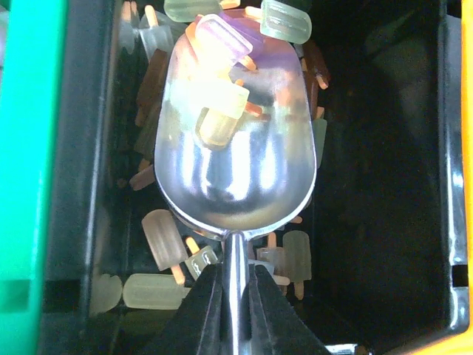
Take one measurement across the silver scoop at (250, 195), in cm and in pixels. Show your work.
Physical size ≈ 4.9 cm
Endpoints: (162, 193), (309, 197)
Size in the image = √((309 − 162)² + (197 − 193)²) = 147 px
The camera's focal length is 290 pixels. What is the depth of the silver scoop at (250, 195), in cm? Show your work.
Distance = focal length × physical size ÷ size in the image = 290 × 4.9 ÷ 147 = 9.7 cm
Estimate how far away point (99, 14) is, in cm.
6.6
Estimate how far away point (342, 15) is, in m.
0.137
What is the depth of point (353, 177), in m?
0.131
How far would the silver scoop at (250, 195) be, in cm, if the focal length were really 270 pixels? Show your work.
Distance = focal length × physical size ÷ size in the image = 270 × 4.9 ÷ 147 = 9.0 cm
